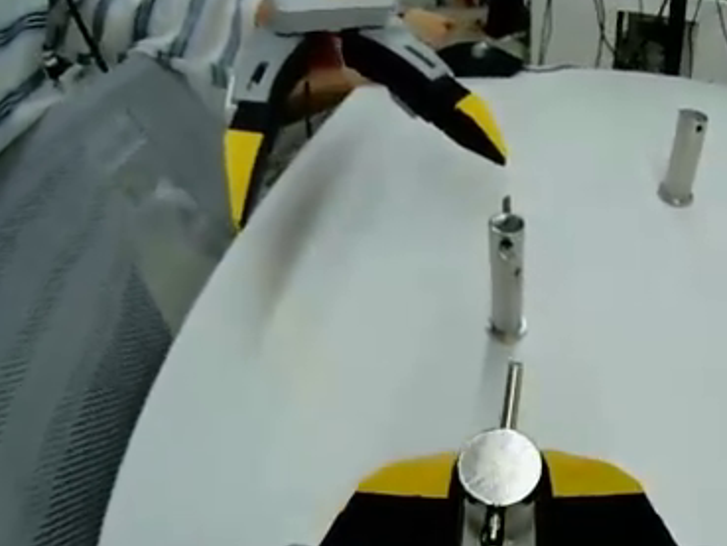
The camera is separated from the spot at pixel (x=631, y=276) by 18.5 cm.
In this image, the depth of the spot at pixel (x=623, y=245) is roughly 20.2 cm.
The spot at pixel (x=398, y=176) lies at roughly 30.4 cm from the camera.
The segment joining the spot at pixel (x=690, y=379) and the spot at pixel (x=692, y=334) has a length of 2.7 cm.
